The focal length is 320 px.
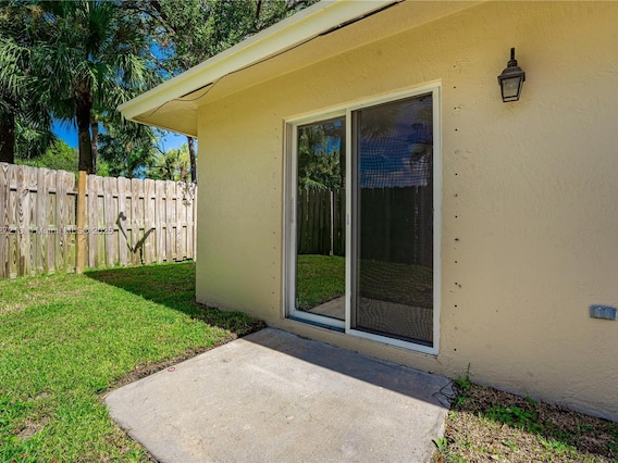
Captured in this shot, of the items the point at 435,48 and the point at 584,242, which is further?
the point at 435,48

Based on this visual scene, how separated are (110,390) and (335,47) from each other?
3292 millimetres

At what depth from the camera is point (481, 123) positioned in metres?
2.30

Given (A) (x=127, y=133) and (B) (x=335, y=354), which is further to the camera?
(A) (x=127, y=133)

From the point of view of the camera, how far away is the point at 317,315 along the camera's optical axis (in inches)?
133

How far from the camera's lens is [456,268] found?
2413 millimetres

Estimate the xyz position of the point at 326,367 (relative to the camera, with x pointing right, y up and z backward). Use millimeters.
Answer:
(152, -1121, -2640)

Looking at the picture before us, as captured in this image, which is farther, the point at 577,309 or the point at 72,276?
the point at 72,276

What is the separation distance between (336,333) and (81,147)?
7880 mm

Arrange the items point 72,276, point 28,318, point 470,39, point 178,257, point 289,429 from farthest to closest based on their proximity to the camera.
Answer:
point 178,257
point 72,276
point 28,318
point 470,39
point 289,429

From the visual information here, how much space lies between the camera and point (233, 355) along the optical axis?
2.90 meters

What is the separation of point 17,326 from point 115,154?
16.5m

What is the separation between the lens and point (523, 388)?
85.0 inches

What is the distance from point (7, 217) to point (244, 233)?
4.42 meters

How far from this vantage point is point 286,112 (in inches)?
137

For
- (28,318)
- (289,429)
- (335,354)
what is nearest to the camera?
(289,429)

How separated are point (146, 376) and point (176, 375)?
225 millimetres

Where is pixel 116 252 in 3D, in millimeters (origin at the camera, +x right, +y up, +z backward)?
(-4068, -452, -7034)

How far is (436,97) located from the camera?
99.7 inches

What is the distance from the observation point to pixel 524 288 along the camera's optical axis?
2.16 metres

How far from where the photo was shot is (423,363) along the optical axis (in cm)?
254

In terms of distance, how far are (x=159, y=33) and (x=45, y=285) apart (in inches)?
335

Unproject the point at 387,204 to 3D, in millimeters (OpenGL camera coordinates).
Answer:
(697, 233, -2799)
